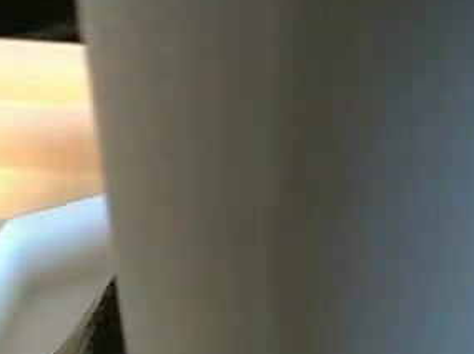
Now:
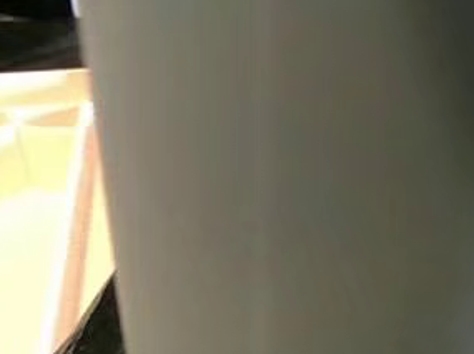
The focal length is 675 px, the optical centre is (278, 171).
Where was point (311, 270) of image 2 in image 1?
out of view
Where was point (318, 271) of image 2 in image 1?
out of view
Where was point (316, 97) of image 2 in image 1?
out of view
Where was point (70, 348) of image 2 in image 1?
on the gripper
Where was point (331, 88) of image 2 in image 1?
out of view
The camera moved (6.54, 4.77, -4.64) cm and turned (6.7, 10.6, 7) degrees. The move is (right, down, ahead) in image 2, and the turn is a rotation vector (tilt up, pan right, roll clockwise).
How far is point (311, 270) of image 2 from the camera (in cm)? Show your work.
Same point in image 1: out of view, so can't triangulate
Depth by eye ≈ 5.5 cm
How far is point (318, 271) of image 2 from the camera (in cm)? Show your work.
Same point in image 1: out of view, so can't triangulate
Depth by eye ≈ 5.5 cm
